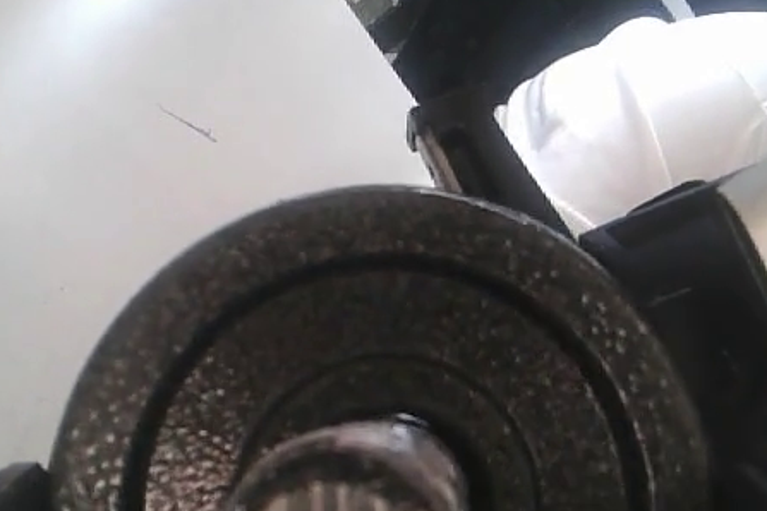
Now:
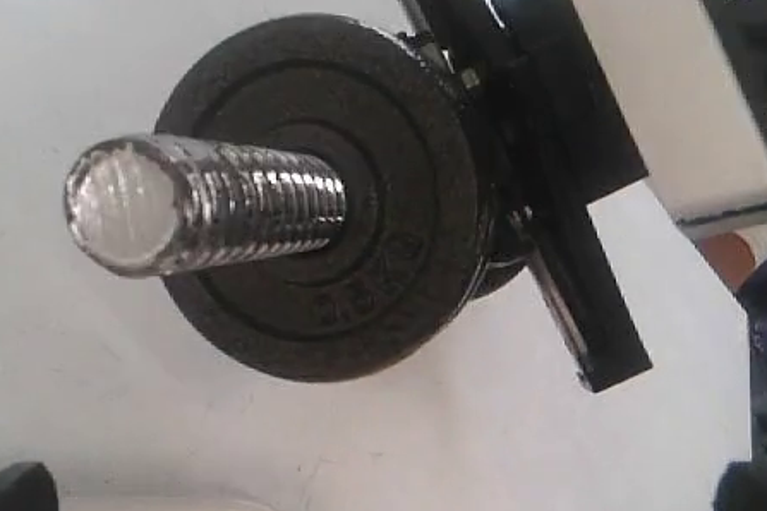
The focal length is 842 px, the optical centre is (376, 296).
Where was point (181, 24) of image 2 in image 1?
[141, 218]
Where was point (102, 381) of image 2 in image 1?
out of view
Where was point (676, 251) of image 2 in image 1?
hidden
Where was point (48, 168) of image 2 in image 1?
out of view
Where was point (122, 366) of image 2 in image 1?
out of view
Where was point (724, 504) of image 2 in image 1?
on the gripper
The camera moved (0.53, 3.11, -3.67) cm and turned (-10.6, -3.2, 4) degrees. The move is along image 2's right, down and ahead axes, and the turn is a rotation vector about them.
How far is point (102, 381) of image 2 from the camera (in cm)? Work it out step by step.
Match in image 1: out of view, so can't triangulate
Depth ≈ 25.6 cm
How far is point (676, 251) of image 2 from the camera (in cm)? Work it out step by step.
Match in image 1: hidden, so can't triangulate
Depth ≈ 70.3 cm
